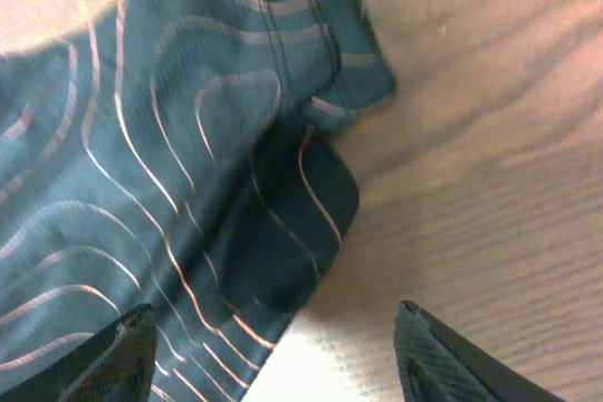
<question>If I wanted my jaws lined up with the fabric at pixel (135, 180), how far would I slide sideways in cm? Number only. Positive means right.</question>
<answer>-5.8</answer>
<question>The fabric at pixel (135, 180): still ahead of the fingertips after they advance 4 centimetres in the direction they face? Reply YES or NO.</question>
<answer>YES</answer>
<question>Vertically, in the gripper's view, how far is the fabric at pixel (135, 180) from the jaws' center line in cm? Number only. Positive means up.</question>
<answer>+1.5</answer>
